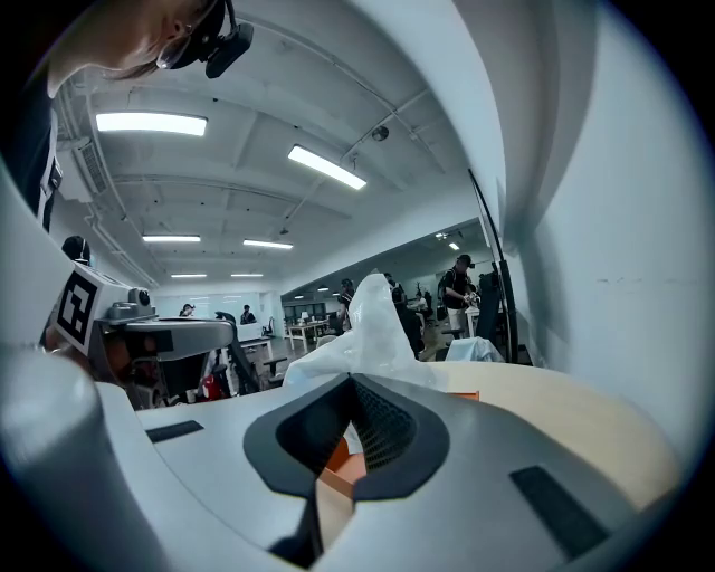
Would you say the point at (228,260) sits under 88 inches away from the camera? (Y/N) N.
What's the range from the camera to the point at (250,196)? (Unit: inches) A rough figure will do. 113
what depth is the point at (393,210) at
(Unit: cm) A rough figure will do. 334
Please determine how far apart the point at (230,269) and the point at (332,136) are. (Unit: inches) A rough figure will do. 220
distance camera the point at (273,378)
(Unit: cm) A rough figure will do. 99
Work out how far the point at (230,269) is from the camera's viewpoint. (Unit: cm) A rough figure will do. 519
